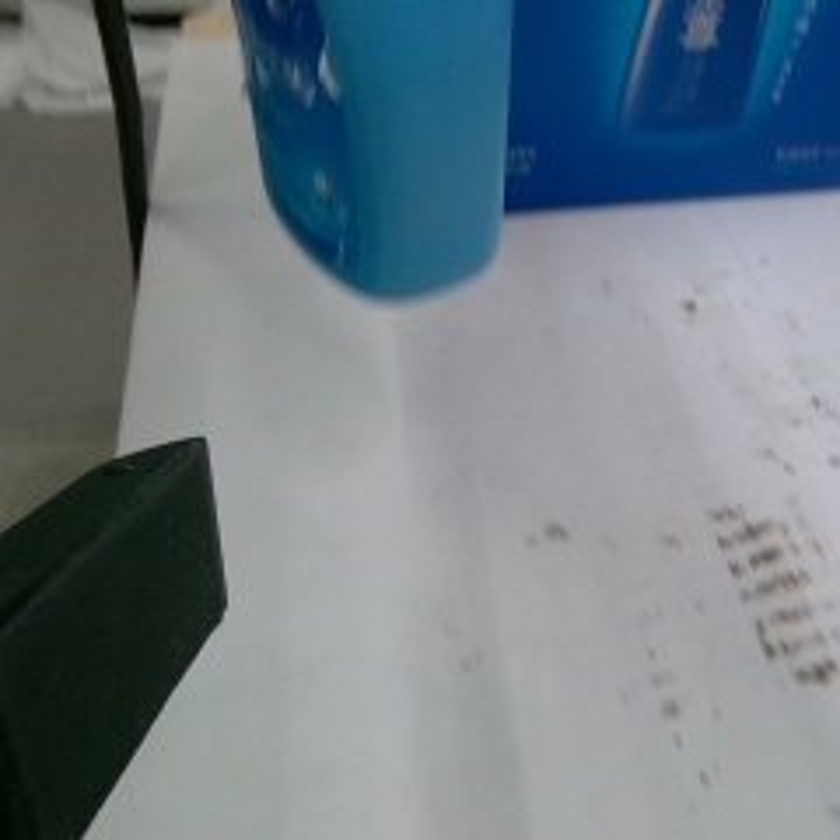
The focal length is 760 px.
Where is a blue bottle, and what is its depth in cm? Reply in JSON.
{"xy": [376, 75], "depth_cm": 14.0}
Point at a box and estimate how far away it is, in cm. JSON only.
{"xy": [684, 96], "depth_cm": 36.7}
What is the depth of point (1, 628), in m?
0.057
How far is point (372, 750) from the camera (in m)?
0.236
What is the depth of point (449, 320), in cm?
35.2
